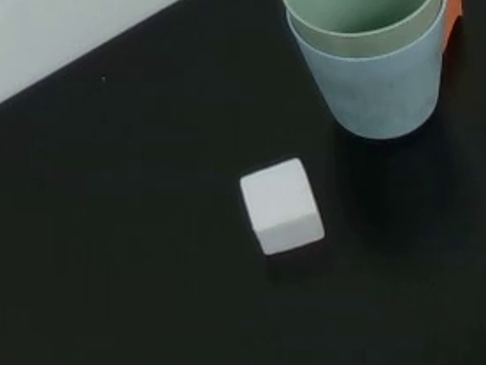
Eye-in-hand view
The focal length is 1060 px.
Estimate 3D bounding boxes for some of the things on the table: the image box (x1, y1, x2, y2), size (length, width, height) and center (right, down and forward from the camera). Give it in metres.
1. white cube: [240, 158, 325, 254], [0.036, 0.035, 0.026], [0.021, 0.014, 0.569] m

